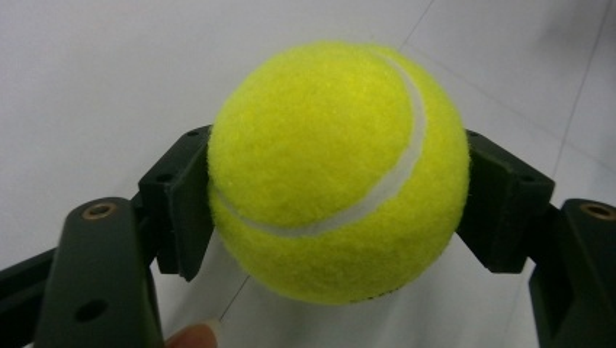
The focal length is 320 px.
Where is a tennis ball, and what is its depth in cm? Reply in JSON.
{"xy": [339, 150], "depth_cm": 6.3}
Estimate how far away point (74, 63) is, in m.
0.125
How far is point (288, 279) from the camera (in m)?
0.071
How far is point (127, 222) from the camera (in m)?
0.068
